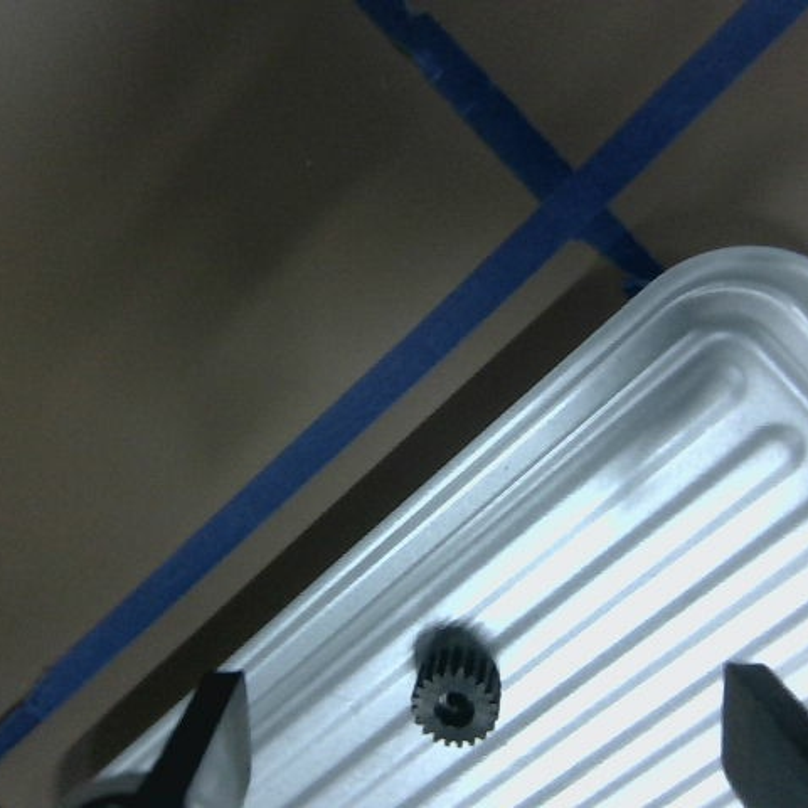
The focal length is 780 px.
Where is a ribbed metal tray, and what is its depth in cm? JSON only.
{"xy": [719, 487], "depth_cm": 18.2}
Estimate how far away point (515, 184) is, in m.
0.17
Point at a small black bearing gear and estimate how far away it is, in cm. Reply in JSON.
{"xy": [458, 682], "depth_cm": 18.7}
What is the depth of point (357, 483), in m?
0.19
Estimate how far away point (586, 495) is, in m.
0.19
